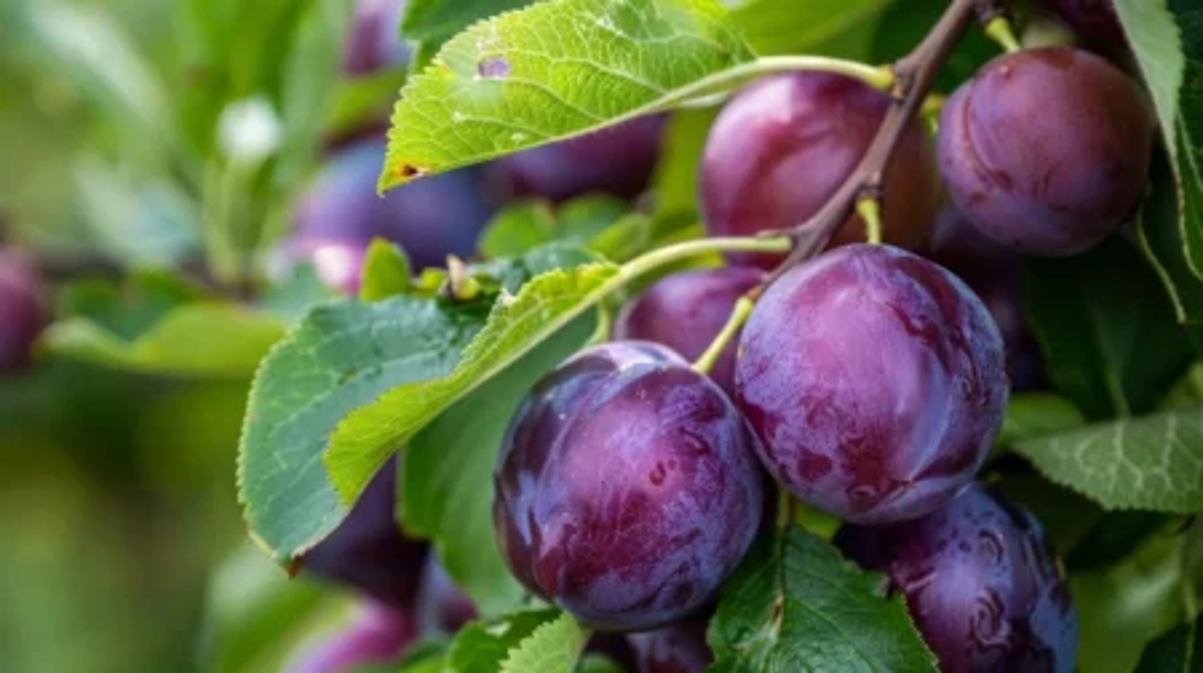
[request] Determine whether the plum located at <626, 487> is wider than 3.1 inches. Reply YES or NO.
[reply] NO
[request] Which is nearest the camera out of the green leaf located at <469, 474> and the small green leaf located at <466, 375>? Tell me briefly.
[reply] The small green leaf, it seems.
